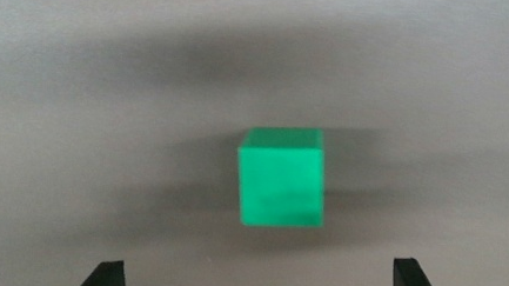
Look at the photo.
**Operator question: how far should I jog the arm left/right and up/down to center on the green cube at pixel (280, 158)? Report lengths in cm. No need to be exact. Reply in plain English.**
Needs 1 cm to the right and 3 cm up to point at the green cube at pixel (280, 158).

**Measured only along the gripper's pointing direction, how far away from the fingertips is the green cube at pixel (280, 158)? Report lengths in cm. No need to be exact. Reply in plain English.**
3 cm in the pointing direction.

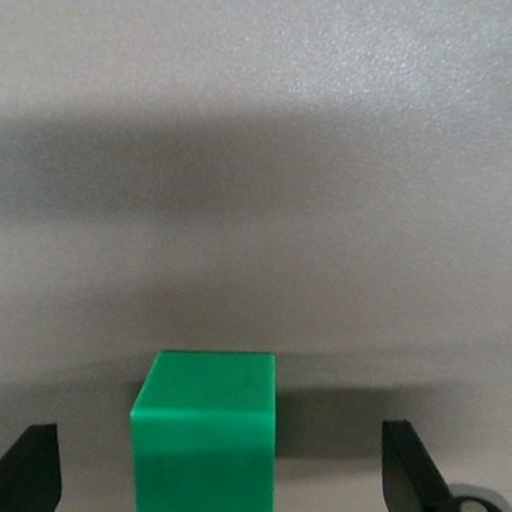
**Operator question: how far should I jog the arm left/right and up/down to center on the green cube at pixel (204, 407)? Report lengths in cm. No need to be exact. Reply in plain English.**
Needs 0 cm to the left and 2 cm up to point at the green cube at pixel (204, 407).

